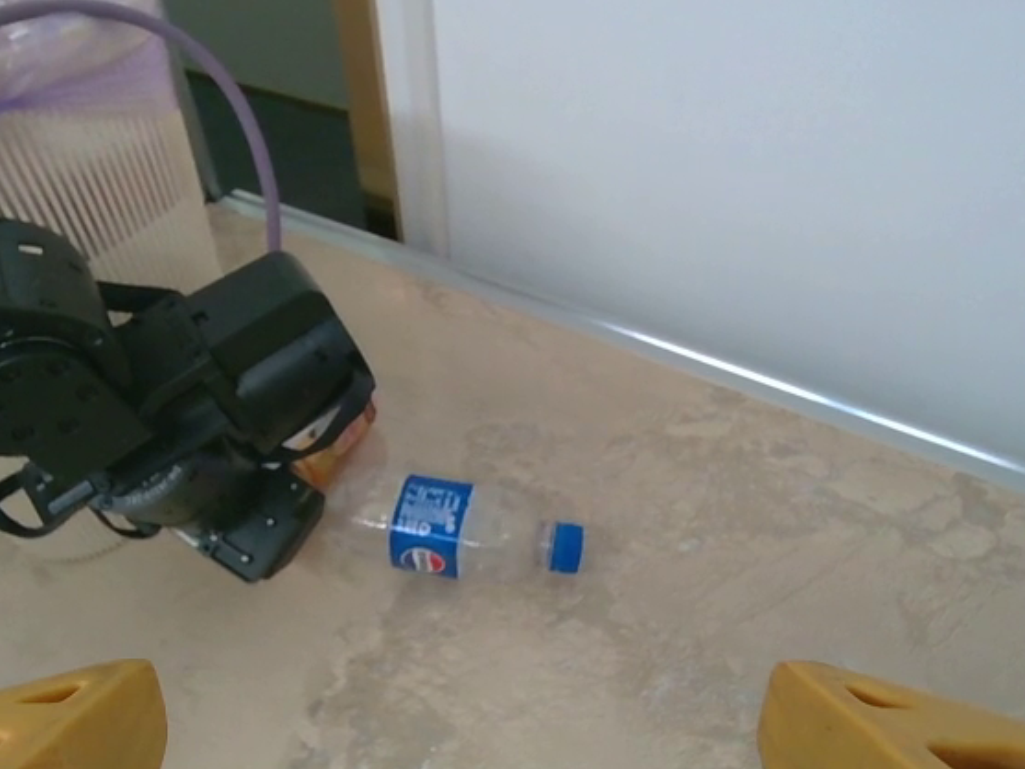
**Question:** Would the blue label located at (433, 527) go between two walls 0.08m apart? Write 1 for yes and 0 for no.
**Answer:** 1

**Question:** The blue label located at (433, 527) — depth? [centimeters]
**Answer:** Its depth is about 42.9cm.

